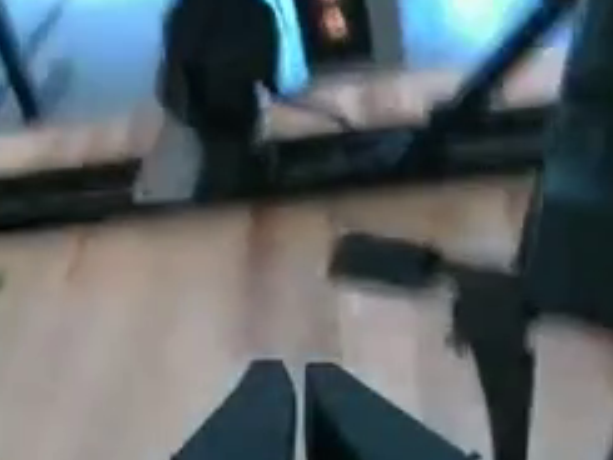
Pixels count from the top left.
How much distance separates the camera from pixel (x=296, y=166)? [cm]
Its depth is about 65.1 cm.
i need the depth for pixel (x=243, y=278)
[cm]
That's 57.3 cm.
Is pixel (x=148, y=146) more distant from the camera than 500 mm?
yep
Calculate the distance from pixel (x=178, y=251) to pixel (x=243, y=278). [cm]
6.8 cm or so.
